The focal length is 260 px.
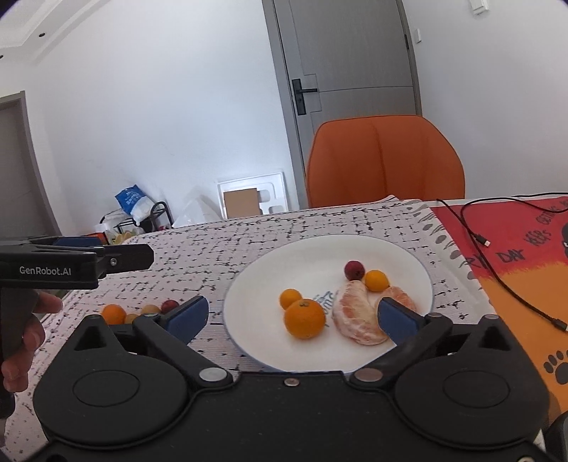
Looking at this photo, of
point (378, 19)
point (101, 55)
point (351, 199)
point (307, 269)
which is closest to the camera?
point (307, 269)

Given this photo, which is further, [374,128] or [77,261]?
[374,128]

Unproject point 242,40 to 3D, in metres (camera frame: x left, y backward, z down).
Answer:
(0.310, -1.337, -1.235)

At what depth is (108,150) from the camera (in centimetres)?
171.9

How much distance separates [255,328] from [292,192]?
158.0cm

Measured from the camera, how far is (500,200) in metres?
0.433

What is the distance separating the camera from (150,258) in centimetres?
18.6

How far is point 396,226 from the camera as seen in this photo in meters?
0.401

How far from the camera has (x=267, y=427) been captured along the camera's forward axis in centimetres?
4.1

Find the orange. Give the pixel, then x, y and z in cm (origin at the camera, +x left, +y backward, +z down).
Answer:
[304, 318], at (-1.2, -22.8, 7.5)

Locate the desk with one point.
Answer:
(199,256)

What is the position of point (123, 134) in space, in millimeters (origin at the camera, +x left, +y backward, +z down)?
(1317, -1659, -777)

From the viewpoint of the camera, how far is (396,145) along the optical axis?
72.4cm

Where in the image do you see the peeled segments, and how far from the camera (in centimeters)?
(359, 316), 22.8 centimeters

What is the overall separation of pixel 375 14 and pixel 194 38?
3.913 feet

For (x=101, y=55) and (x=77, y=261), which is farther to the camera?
(x=101, y=55)

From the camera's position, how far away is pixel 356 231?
409 mm

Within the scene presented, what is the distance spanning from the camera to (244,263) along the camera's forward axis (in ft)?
1.272

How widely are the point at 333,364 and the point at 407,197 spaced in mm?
667

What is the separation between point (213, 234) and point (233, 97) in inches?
53.82

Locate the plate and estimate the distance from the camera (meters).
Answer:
[249,331], 0.236 meters
